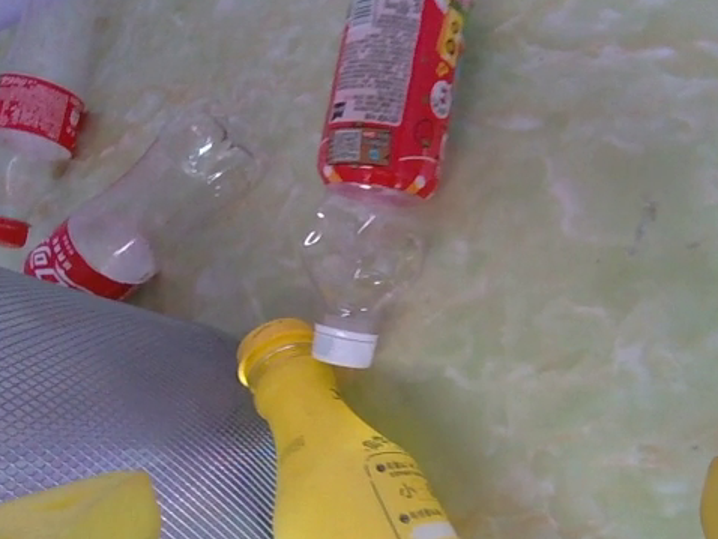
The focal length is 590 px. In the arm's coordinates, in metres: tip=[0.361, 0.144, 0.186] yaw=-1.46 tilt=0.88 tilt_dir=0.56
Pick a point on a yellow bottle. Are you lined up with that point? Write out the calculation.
Yellow bottle: at (361, 505)
Where the gripper would land, going straight down: (627, 473)
Error right in the image: about -0.087 m
Error up in the image: about -0.008 m
Image right, in the arm's axes = (cos(yaw), sin(yaw)) = (cos(-1.46), sin(-1.46)) = (0.111, -0.994)
Image up, in the arm's axes = (-sin(yaw), cos(yaw)) = (0.994, 0.111)
Move = error right * image right + error up * image up = -0.087 * (0.111, -0.994) + (-0.008) * (0.994, 0.111) = (-0.018, 0.086) m
Goal = tip + move = (0.361, 0.144) + (-0.018, 0.086) = (0.343, 0.230) m
Distance to move = sqrt((-0.018)^2 + 0.086^2) = 0.088 m
Lined up (within 0.02 m)? 0.088 >= 0.02, so no
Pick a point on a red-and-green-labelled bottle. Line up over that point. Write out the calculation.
Red-and-green-labelled bottle: at (391, 83)
Where the gripper would land, going straight down: (627, 473)
Error right in the image: about -0.070 m
Error up in the image: about 0.171 m
Image right, in the arm's axes = (cos(yaw), sin(yaw)) = (cos(-1.46), sin(-1.46)) = (0.111, -0.994)
Image up, in the arm's axes = (-sin(yaw), cos(yaw)) = (0.994, 0.111)
Move = error right * image right + error up * image up = -0.070 * (0.111, -0.994) + 0.171 * (0.994, 0.111) = (0.162, 0.089) m
Goal = tip + move = (0.361, 0.144) + (0.162, 0.089) = (0.523, 0.233) m
Distance to move = sqrt(0.162^2 + 0.089^2) = 0.185 m
Lined up already (within 0.02 m)? 0.185 >= 0.02, so no
